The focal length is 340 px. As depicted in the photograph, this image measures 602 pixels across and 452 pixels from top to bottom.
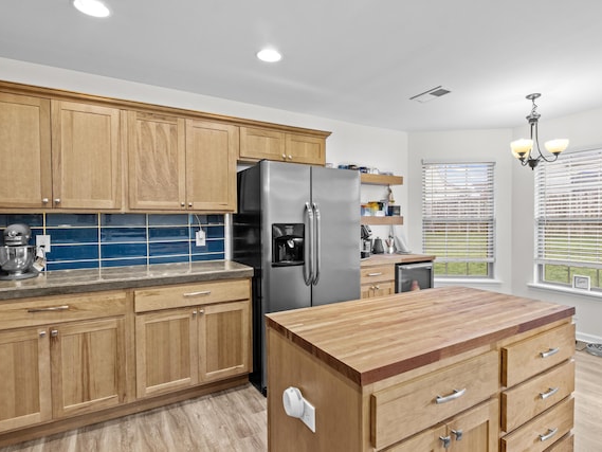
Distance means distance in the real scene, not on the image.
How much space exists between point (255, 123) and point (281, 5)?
1.31 meters

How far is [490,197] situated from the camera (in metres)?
4.36

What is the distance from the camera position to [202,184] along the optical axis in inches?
114

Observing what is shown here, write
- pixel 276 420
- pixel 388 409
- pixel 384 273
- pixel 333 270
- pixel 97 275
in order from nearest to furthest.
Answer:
pixel 388 409 → pixel 276 420 → pixel 97 275 → pixel 333 270 → pixel 384 273

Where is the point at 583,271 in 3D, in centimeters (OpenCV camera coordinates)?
(324, 52, 374)

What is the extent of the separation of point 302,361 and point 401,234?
11.2ft

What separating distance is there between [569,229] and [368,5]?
362cm

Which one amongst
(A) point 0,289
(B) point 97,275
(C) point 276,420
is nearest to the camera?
(C) point 276,420

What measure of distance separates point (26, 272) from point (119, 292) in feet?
2.33

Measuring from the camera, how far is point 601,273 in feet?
11.8

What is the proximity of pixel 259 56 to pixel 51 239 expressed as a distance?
2107 millimetres

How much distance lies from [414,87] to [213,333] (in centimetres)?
271

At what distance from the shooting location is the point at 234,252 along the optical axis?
3254 millimetres

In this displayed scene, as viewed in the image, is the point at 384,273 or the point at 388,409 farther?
the point at 384,273

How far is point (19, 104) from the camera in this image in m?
2.32

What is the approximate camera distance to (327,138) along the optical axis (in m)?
3.88

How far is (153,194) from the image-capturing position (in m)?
2.72

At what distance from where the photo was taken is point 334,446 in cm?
103

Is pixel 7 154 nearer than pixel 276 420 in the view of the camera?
No

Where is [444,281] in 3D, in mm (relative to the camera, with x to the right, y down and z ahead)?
(1914, 728, 4394)

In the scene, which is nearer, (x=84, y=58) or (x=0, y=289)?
(x=0, y=289)

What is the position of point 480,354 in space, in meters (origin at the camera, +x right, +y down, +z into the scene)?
(0.66, 0.47, 1.22)

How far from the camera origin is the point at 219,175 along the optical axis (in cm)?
297
